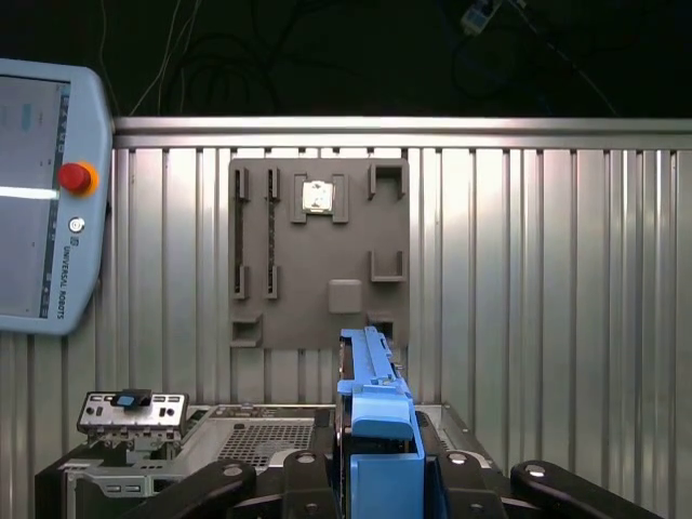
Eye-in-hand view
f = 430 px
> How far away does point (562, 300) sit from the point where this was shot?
I'd estimate 50.3 cm.
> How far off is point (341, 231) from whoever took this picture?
Roughly 49.0 cm.
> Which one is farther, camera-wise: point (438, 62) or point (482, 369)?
Probably point (438, 62).
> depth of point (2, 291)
Somewhere near 46.5 cm.
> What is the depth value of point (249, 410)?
Looks like 46.7 cm.
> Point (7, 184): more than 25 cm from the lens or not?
Yep.
